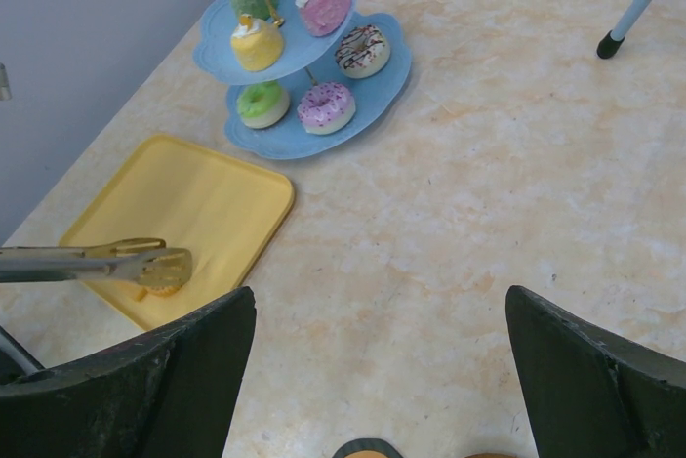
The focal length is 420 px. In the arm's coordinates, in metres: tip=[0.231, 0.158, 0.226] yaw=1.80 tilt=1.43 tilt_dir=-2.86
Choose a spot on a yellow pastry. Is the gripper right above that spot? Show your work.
Yellow pastry: pixel (258, 43)
Where the gripper would land: (468, 405)
Offset right in the picture ~ -0.166 m
Offset up in the picture ~ 0.336 m
Picture right, in the arm's axes = (cos(yaw), sin(yaw)) = (cos(1.80), sin(1.80)) = (-0.227, 0.974)
Picture up, in the arm's axes = (-sin(yaw), cos(yaw)) = (-0.974, -0.227)
Move = offset right * picture right + offset up * picture up = -0.166 * (-0.227, 0.974) + 0.336 * (-0.974, -0.227) = (-0.290, -0.238) m
New position = tip + move = (0.231, 0.158) + (-0.290, -0.238) = (-0.059, -0.080) m
Length of the move = sqrt((-0.290)**2 + (-0.238)**2) = 0.375 m
Lined up (within 0.02 m)? 0.375 >= 0.02, so no
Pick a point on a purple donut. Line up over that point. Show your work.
Purple donut: pixel (326, 102)
Where the gripper would land: (468, 405)
Offset right in the picture ~ -0.126 m
Offset up in the picture ~ 0.329 m
Picture right, in the arm's axes = (cos(yaw), sin(yaw)) = (cos(1.80), sin(1.80)) = (-0.227, 0.974)
Picture up, in the arm's axes = (-sin(yaw), cos(yaw)) = (-0.974, -0.227)
Move = offset right * picture right + offset up * picture up = -0.126 * (-0.227, 0.974) + 0.329 * (-0.974, -0.227) = (-0.292, -0.197) m
New position = tip + move = (0.231, 0.158) + (-0.292, -0.197) = (-0.061, -0.039) m
Length of the move = sqrt((-0.292)**2 + (-0.197)**2) = 0.352 m
Lined up before moving (within 0.02 m)? 0.352 >= 0.02, so no
